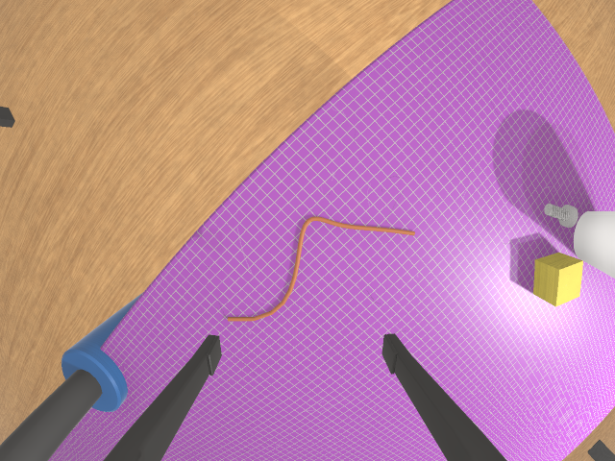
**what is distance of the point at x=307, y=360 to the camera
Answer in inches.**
10.4 inches

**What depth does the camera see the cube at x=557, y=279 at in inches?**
8.5 inches

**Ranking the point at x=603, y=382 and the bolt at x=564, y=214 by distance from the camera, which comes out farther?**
The point at x=603, y=382

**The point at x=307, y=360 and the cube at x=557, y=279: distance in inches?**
9.9 inches

